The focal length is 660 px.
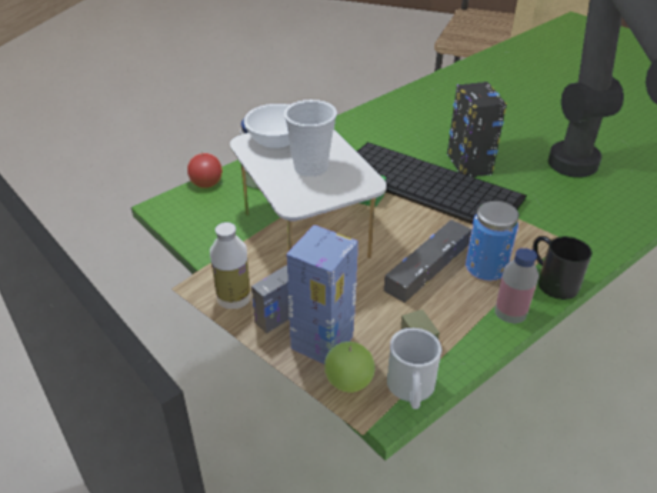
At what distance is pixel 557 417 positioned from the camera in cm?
182.9

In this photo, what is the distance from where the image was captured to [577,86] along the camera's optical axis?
1.277 m

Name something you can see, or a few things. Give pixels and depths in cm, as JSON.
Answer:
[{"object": "box", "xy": [322, 292], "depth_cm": 89.6}, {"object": "mug", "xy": [562, 272], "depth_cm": 106.9}, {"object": "bottle", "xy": [230, 267], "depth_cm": 102.0}]

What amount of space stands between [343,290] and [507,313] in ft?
0.959

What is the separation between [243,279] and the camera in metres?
1.050

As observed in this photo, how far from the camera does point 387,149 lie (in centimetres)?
142.1

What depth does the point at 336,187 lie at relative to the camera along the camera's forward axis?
106.7 cm

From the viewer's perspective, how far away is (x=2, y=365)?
6.343 feet

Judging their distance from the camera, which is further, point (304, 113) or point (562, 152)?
point (562, 152)

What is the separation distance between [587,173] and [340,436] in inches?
35.85

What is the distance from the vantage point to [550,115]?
1.568 m

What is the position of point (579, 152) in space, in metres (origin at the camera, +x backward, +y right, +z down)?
(-1.354, 0.497, -0.187)

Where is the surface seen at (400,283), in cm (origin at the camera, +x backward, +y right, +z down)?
(-107.4, 11.6, 6.0)

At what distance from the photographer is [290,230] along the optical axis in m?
1.051

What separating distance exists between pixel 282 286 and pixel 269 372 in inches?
38.72

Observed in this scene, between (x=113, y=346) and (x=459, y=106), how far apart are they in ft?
3.192

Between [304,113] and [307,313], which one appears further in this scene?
[304,113]
